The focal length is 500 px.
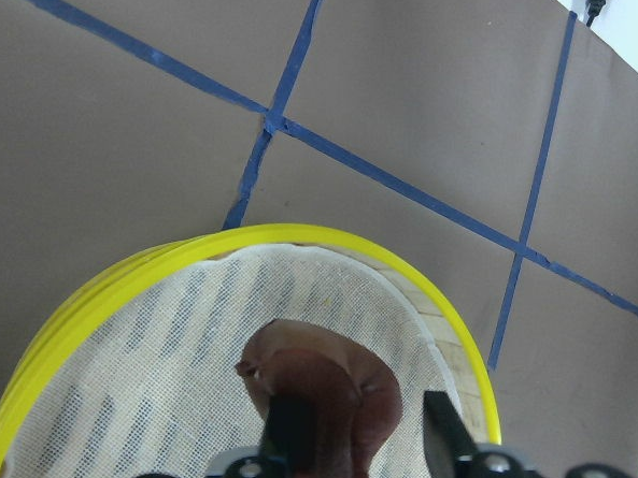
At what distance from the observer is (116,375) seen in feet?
0.82

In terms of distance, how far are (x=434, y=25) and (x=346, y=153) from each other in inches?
5.37

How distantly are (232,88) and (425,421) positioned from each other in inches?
9.42

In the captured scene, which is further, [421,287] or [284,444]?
[421,287]

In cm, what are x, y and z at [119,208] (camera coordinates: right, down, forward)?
(-11.2, -1.7, 28.1)

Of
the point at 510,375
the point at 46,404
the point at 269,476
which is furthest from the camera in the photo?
the point at 510,375

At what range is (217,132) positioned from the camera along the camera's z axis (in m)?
0.31

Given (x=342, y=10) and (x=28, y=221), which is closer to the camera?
(x=28, y=221)

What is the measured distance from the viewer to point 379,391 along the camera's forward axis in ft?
0.51

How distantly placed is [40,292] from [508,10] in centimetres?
42.2

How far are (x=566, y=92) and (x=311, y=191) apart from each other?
288mm

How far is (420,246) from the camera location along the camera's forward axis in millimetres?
378

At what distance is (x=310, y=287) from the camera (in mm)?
290

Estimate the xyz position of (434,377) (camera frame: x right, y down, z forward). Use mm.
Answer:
(70, 84, 301)

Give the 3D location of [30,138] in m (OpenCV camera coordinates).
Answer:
(-0.152, -0.053, 0.263)

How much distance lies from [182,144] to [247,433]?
17.2 cm

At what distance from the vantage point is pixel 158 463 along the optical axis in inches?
10.02

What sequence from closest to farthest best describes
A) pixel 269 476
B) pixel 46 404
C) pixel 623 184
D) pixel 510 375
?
pixel 269 476
pixel 46 404
pixel 510 375
pixel 623 184

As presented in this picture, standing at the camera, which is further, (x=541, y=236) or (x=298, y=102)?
(x=541, y=236)

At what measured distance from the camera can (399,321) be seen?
11.77 inches

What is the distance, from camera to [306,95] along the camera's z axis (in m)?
0.34

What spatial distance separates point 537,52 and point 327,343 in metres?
0.41

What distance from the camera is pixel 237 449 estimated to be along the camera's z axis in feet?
0.39
